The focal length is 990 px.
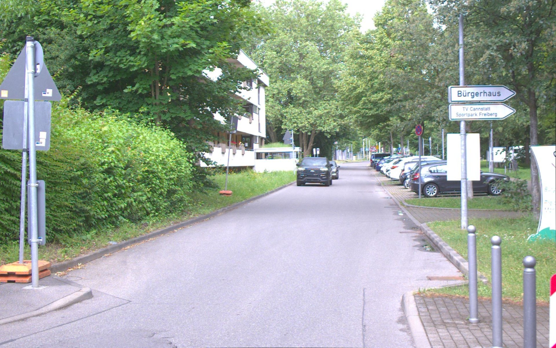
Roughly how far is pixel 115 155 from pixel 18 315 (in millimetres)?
9037

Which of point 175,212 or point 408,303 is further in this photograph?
point 175,212

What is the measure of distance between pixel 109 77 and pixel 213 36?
10.4 feet

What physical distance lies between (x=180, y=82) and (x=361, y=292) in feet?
60.4

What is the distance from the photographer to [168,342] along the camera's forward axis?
8990mm

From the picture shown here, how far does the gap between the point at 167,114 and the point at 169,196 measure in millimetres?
5622

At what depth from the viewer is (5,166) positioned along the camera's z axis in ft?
45.2

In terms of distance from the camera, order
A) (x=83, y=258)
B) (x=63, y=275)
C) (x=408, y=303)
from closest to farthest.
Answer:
(x=408, y=303), (x=63, y=275), (x=83, y=258)

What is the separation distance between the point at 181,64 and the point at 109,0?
2675 millimetres

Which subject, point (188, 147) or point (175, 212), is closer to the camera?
point (175, 212)

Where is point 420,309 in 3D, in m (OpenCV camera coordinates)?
(1.50, 1.44, 10.32)

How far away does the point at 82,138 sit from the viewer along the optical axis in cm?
1761

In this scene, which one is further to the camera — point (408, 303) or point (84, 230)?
point (84, 230)

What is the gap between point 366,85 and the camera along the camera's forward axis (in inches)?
2368

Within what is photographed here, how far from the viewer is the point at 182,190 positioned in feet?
79.5

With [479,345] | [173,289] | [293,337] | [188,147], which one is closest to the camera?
[479,345]

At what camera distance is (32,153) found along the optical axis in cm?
1215

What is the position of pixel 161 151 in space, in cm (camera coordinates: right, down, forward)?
(-263, -44, 2275)

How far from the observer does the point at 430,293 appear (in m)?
11.7

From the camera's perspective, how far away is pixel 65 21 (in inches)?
1139

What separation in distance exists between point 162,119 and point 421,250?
459 inches

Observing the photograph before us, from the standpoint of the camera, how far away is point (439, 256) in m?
17.2

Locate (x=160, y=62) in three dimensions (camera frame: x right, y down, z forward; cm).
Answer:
(-320, -298, 2758)
